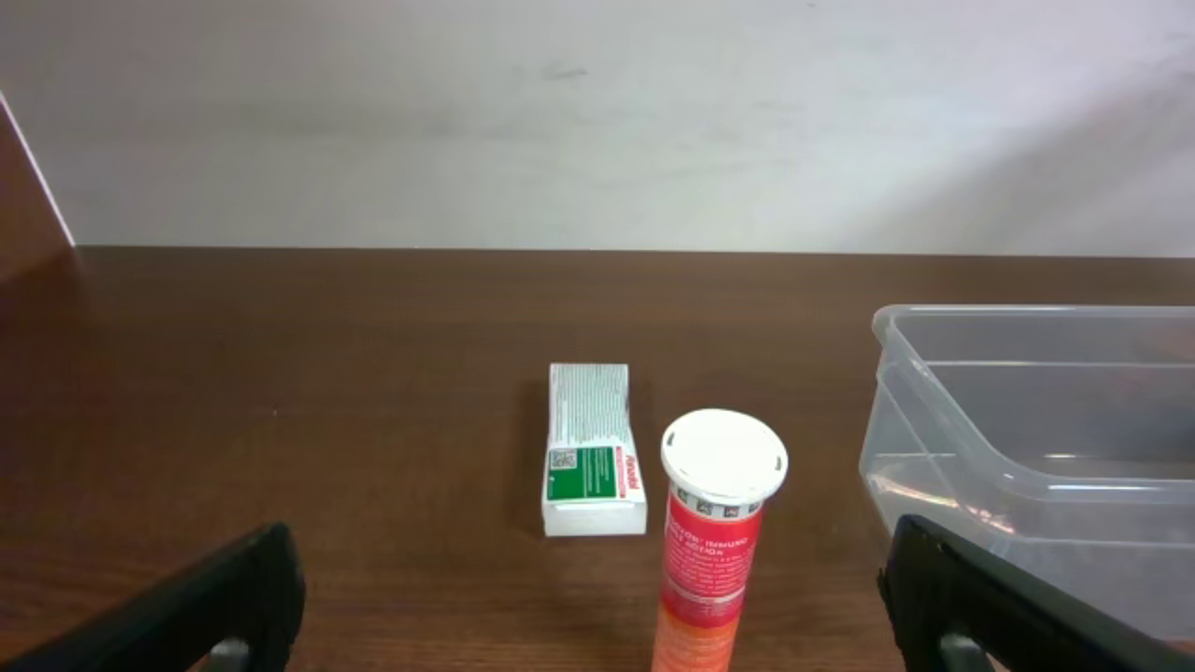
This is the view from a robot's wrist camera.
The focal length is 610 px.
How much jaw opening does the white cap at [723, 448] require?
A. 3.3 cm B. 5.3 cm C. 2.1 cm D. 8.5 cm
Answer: A.
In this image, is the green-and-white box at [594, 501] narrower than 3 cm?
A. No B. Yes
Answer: A.
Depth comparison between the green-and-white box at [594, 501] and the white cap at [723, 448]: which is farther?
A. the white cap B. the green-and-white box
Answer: B.
